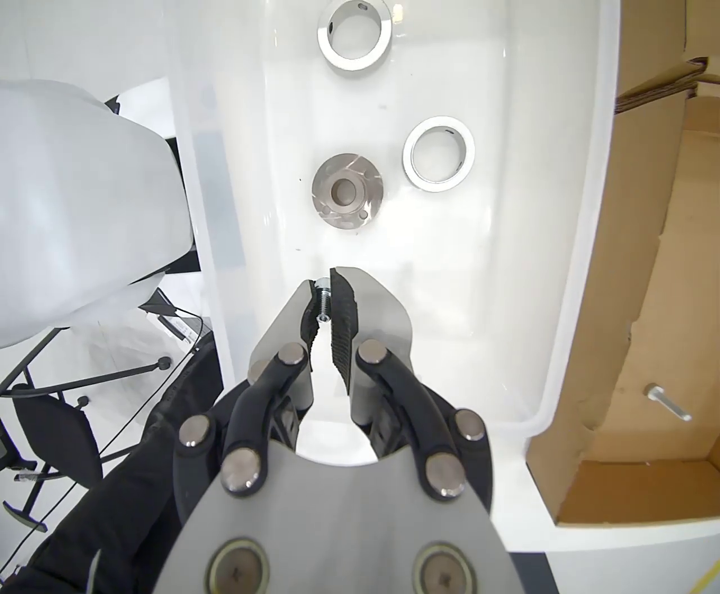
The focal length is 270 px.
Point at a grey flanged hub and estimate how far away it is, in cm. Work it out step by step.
Position in the image: (346, 191)
Opposite edges: (347, 153), (347, 229)
Apparent size = 229 - 153 = 76 px
Real size ≈ 5.5 cm
Distance = focal length · real size / apparent size = 270 · 5.5 / 76 = 19.5 cm
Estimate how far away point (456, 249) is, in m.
0.21
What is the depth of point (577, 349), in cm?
19.6
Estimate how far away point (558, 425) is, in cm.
21.4
